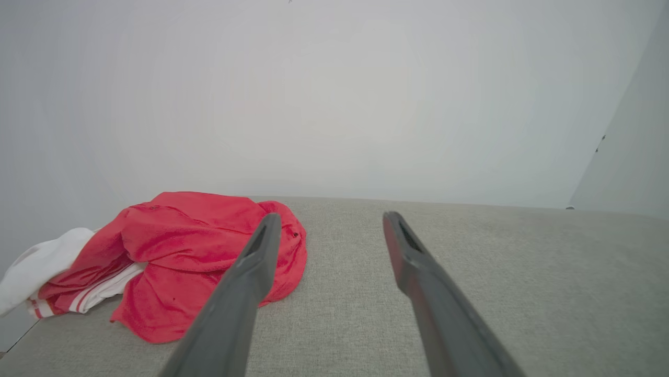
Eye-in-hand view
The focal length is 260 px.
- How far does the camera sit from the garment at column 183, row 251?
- 0.265 metres.
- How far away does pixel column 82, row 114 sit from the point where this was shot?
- 0.565 metres.
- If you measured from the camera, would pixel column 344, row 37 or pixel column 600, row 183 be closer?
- Pixel column 344, row 37.
